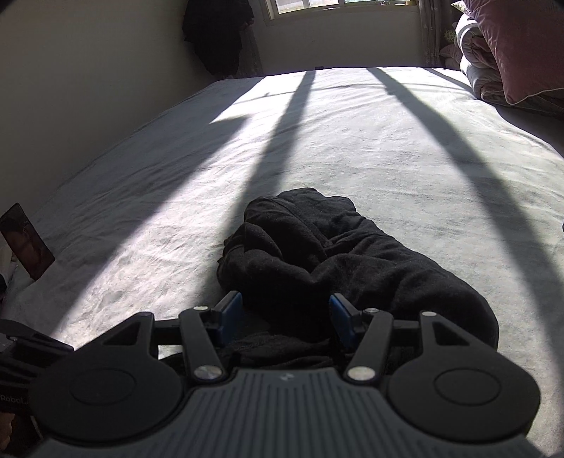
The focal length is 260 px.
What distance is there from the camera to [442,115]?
1.579ft

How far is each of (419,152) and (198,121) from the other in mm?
755

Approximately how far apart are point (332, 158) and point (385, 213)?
0.161 m

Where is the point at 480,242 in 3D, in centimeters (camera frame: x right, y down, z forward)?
(20.6, 0.9, 22.0)

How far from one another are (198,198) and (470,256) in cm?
38.3

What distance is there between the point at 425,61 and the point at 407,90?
152.1 centimetres

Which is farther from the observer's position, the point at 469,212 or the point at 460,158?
the point at 460,158

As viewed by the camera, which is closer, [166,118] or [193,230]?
[193,230]

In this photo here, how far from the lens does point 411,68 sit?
1016 millimetres

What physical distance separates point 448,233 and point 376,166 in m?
0.165

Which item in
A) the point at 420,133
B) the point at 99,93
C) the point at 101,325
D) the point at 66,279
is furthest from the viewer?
the point at 99,93

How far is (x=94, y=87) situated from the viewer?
1183 mm

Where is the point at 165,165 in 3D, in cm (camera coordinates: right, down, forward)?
(-28.6, -16.4, 56.3)

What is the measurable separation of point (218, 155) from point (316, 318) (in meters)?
0.448

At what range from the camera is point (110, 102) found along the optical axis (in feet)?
4.387

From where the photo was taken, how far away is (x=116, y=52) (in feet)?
4.046

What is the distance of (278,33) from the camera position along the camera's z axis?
1.968 m

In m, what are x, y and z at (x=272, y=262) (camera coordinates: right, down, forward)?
(-0.008, 0.019, 0.174)

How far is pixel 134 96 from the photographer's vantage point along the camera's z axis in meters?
1.503

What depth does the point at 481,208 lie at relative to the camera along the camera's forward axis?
255mm

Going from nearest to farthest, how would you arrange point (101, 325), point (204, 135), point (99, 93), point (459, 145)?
point (101, 325) < point (459, 145) < point (204, 135) < point (99, 93)

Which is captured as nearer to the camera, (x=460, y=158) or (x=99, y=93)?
(x=460, y=158)

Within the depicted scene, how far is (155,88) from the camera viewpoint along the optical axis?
65.05 inches
